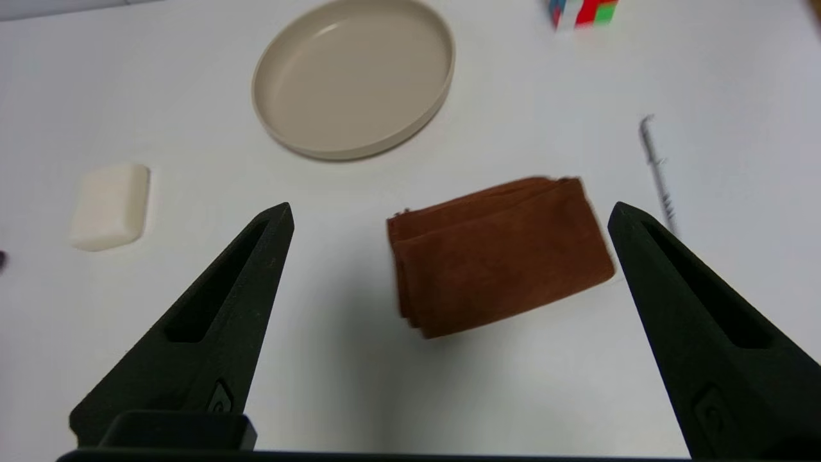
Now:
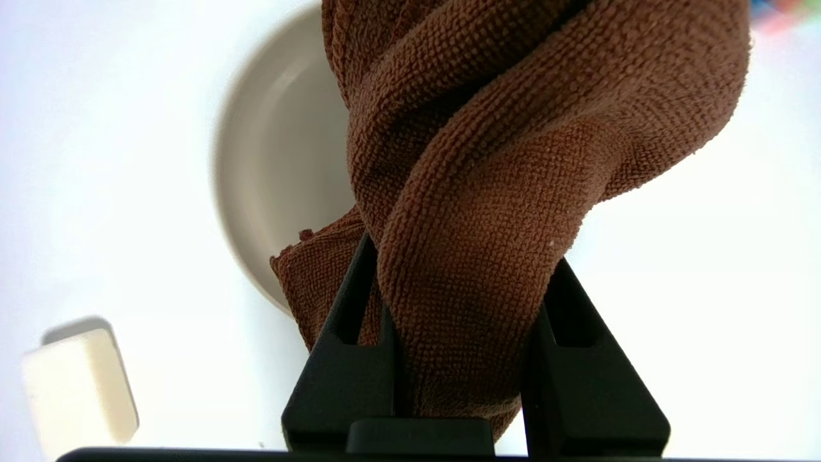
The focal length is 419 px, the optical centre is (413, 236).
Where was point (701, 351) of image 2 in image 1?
[547, 166]
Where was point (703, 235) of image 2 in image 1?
[547, 99]
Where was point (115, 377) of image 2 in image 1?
[138, 193]
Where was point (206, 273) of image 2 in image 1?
[220, 134]
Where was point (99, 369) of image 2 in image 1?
[130, 183]
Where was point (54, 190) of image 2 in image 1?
[135, 93]
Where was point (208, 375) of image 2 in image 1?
[204, 197]
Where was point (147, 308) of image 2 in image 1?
[174, 157]
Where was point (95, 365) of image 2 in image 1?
[129, 179]
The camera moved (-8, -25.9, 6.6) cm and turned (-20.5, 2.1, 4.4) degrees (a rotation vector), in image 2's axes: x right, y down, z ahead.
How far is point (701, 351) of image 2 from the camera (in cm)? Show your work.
Match in image 1: (547, 166)
Lens distortion: small
With the camera's turn undone = (547, 166) rotated by (20.5, -2.1, -4.4) degrees = (535, -15)
Shift in y = -15 - 351 = -366 px
Pixels from centre = -15 - 236 = -251 px
Depth = (focal length * move down - pixels from centre * move ahead) / shift = (419 * (-25.9) - (-251) * 6.6) / (-366) = (-10852.1 - (-1656.6)) / (-366) = -9195.5 / (-366) = 25.1 cm
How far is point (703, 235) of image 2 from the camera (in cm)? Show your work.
Match in image 1: (547, 99)
Lens distortion: small
With the camera's turn undone = (547, 99) rotated by (20.5, -2.1, -4.4) degrees = (538, -108)
Shift in y = -108 - 235 = -343 px
Pixels from centre = -108 - 236 = -344 px
Depth = (focal length * move down - pixels from centre * move ahead) / shift = (419 * (-25.9) - (-344) * 6.6) / (-343) = (-10852.1 - (-2270.4)) / (-343) = -8581.7 / (-343) = 25.0 cm
